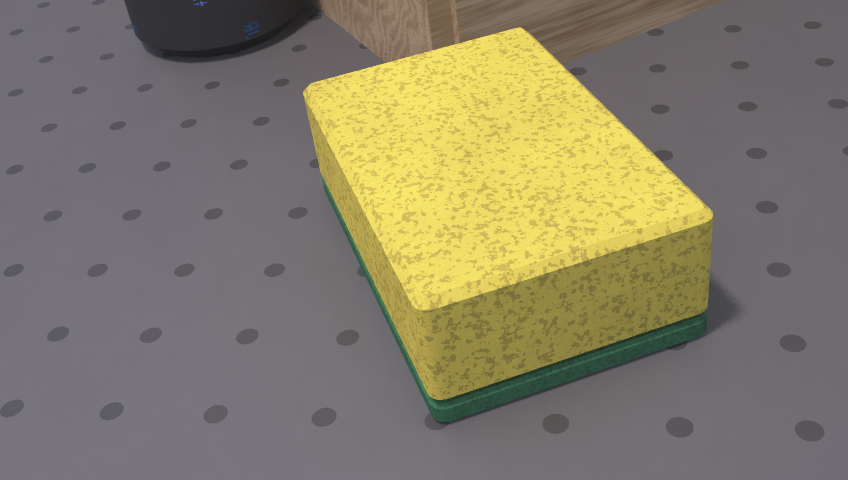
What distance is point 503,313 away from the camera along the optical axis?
0.21 metres

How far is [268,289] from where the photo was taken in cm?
26.7

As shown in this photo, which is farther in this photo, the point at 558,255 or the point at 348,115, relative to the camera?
the point at 348,115

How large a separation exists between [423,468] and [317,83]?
116 millimetres

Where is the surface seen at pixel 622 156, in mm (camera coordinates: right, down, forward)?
(45, -19, 233)

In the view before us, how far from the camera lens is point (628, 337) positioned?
0.23 meters

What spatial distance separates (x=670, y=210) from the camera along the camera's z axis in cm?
21.4

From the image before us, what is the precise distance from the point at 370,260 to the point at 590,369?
5.8cm

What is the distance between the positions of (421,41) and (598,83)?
0.194 ft

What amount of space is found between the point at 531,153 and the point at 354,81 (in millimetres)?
63

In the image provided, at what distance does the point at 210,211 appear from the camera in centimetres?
30.0

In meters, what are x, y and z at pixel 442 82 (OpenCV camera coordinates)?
(0.005, -0.042, 0.271)

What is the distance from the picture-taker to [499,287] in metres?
0.20

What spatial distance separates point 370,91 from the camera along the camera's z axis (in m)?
0.27

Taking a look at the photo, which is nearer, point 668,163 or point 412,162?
point 412,162

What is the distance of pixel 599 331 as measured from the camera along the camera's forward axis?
0.725 ft

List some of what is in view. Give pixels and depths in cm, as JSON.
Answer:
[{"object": "sponge", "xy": [507, 220], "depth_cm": 21.9}]

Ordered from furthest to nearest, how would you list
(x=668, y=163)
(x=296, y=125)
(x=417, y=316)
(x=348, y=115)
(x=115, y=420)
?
(x=296, y=125)
(x=668, y=163)
(x=348, y=115)
(x=115, y=420)
(x=417, y=316)
